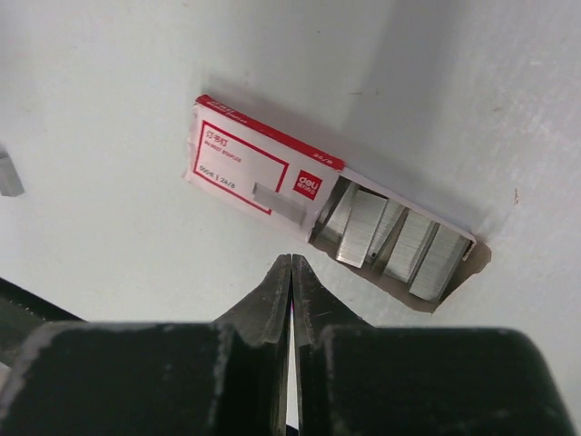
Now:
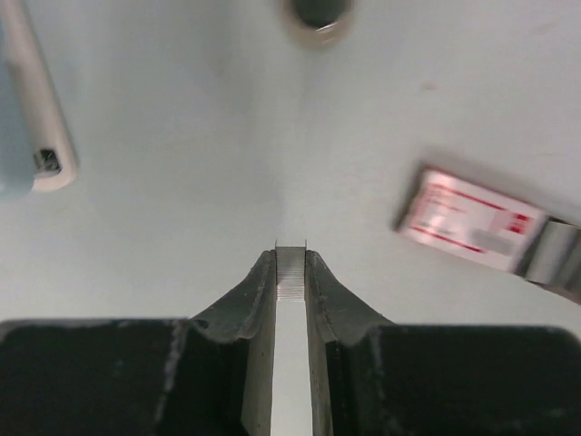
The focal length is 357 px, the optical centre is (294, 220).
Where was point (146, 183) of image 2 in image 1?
out of view
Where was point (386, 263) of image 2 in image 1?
[194, 208]
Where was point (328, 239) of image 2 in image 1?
[138, 172]
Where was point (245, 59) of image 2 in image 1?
out of view
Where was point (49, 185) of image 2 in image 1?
out of view
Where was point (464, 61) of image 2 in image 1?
out of view
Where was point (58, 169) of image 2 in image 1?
out of view
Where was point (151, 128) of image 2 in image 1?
out of view
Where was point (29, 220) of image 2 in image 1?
out of view
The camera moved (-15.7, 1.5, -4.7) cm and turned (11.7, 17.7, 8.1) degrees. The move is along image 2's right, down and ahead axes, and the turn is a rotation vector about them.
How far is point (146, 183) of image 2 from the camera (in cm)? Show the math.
Match in image 1: out of view, so can't triangulate
Depth by eye ~ 19.6 cm
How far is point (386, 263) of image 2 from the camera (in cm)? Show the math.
Match in image 1: (194, 208)
Lens distortion: small
Corrected for the turn = (194, 208) rotated by (-11.7, -17.7, -8.1) degrees = (60, 311)
Shift in x = 60 - 386 = -326 px
Pixels from centre = 60 - 294 = -234 px
Depth = (focal length * move right - pixels from centre * move ahead) / shift = (357 * (-15.7) - (-234) * (-4.7)) / (-326) = (-5604.9 - 1099.8) / (-326) = -6704.7 / (-326) = 20.6 cm
